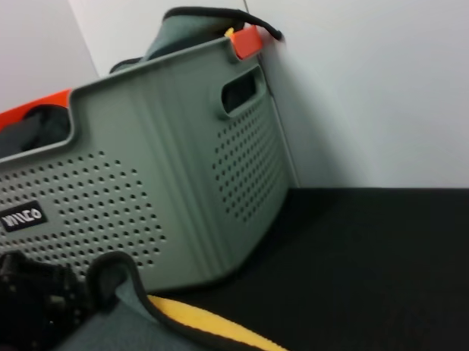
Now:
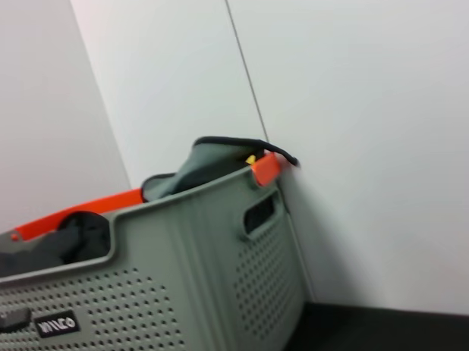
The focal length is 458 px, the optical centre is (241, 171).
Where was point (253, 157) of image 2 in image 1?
[231, 29]
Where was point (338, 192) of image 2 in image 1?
[325, 67]
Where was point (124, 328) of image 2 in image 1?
[95, 216]
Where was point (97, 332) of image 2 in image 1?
[66, 222]
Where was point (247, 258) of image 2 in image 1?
[227, 139]
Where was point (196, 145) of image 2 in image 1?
[166, 19]
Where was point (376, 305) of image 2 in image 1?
[363, 186]
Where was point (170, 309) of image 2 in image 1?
[143, 194]
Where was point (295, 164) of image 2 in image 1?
[279, 38]
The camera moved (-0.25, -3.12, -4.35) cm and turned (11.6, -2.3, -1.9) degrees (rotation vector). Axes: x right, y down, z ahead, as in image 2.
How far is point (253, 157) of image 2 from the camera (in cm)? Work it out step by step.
In image 1: (231, 29)
Lens distortion: small
Without the rotation = (231, 29) rotated by (-11.6, 2.3, 1.9) degrees = (253, 126)
Disparity in y = 126 - 157 = -31 px
Pixels from centre = 126 - 171 = -45 px
Depth = (focal length * move down - pixels from centre * move ahead) / disparity = (458 * (-3.12) - (-45) * (-4.35)) / (-31) = (-1428.96 - 195.75) / (-31) = -1624.71 / (-31) = 52.4 cm
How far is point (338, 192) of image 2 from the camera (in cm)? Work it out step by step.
In image 1: (325, 67)
Lens distortion: small
Without the rotation = (325, 67) rotated by (-11.6, 2.3, 1.9) degrees = (344, 164)
Disparity in y = 164 - 192 = -28 px
Pixels from centre = 164 - 171 = -7 px
Depth = (focal length * move down - pixels from centre * move ahead) / disparity = (458 * (-3.12) - (-7) * (-4.35)) / (-28) = (-1428.96 - 30.45) / (-28) = -1459.41 / (-28) = 52.1 cm
